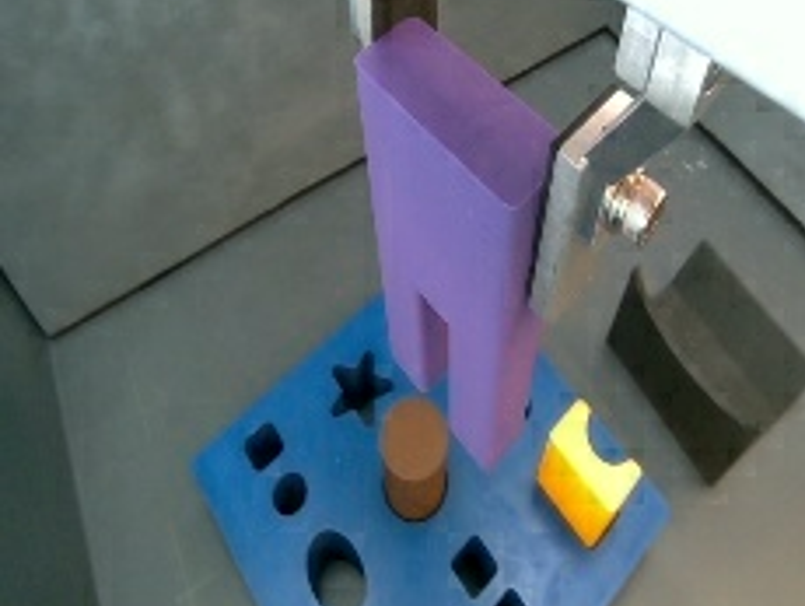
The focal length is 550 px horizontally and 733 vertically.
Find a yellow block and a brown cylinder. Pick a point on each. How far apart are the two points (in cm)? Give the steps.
Yellow block: at (586, 492), depth ≈ 31.9 cm
Brown cylinder: at (414, 432), depth ≈ 32.5 cm
Difference across the image ≈ 10.3 cm
Depth difference = 32.5 − 31.9 = 0.6 cm
Distance = √(difference across the image² + depth difference²) = √(10.3² + 0.6²) = 10.3 cm
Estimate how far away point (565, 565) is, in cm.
34.3
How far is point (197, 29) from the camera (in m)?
0.476
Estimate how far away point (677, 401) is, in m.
0.418
